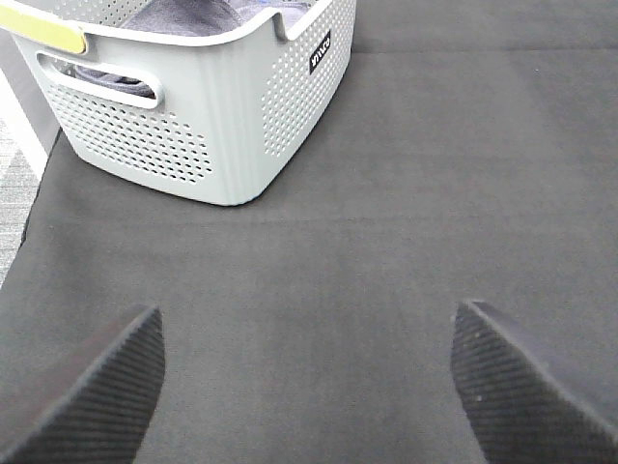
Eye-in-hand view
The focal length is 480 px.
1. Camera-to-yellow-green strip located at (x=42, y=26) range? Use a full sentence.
The yellow-green strip located at (x=42, y=26) is at a depth of 36.4 cm.
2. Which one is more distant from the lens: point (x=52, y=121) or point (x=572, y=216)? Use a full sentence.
Between point (x=52, y=121) and point (x=572, y=216), the greater distance from the camera belongs to point (x=52, y=121).
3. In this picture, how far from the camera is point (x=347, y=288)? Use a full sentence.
Point (x=347, y=288) appears at a camera distance of 42.7 cm.
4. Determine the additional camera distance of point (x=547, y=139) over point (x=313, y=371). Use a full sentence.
The range offset of point (x=547, y=139) beyond point (x=313, y=371) is 18.9 cm.
